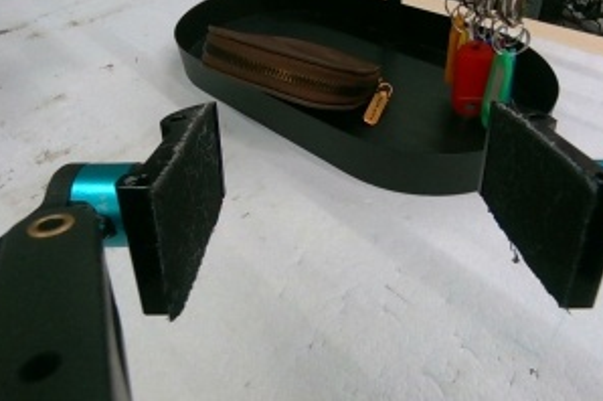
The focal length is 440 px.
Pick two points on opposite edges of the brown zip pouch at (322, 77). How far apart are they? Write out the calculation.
Physical span ≈ 12.4 cm
Opposite edges: (204, 44), (387, 96)
Span in the image = √((387 - 204)² + (96 - 44)²) = 190 px
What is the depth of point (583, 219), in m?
0.07
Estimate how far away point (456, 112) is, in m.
0.28
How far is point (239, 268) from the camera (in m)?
0.21
